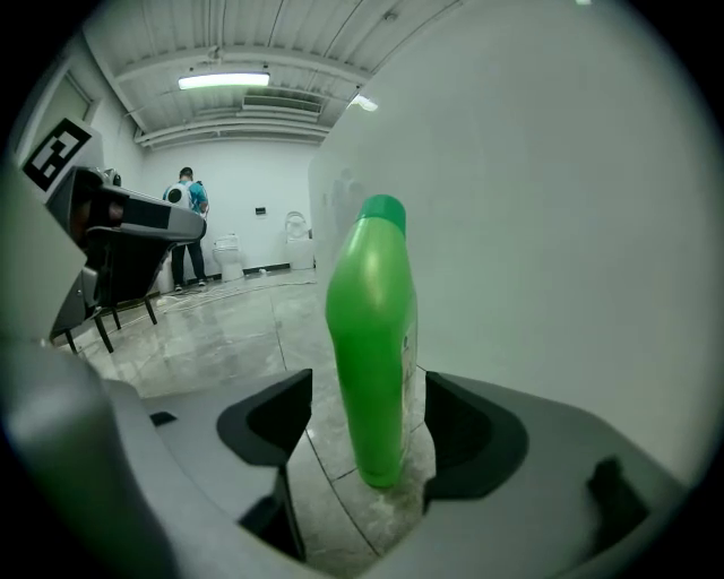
Prompt: Can you see the bottle? Write 1 for yes and 0 for no.
Response: 1

Prompt: If I'm looking through this camera, how far away is pixel x=289, y=328 in mm?
Response: 474mm

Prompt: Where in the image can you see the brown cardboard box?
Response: not in frame

